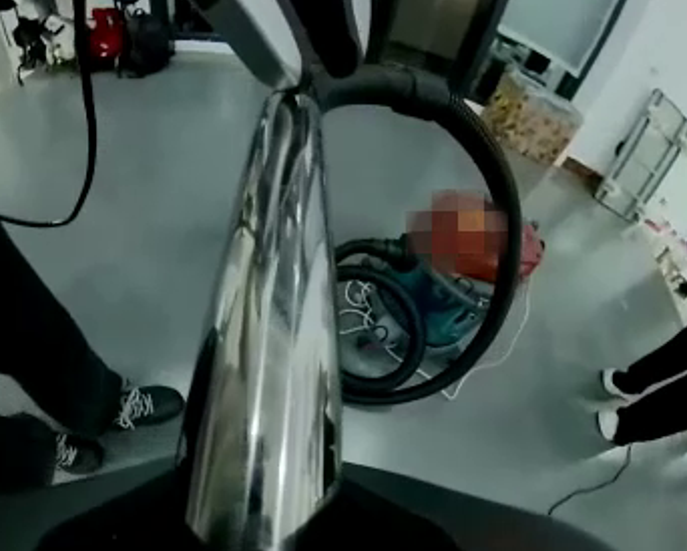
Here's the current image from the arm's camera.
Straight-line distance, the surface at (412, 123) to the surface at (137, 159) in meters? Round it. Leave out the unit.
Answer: 1.80
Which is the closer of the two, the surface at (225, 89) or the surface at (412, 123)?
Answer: surface at (225, 89)
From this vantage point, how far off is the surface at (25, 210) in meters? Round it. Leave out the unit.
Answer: 0.85
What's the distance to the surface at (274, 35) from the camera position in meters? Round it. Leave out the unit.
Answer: 0.11
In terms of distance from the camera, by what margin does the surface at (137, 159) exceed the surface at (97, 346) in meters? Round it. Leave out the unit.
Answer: 0.51
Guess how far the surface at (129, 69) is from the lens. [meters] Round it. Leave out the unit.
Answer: 1.67
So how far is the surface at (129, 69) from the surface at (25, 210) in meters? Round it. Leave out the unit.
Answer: 1.51
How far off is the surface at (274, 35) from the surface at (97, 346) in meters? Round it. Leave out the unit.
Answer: 0.94
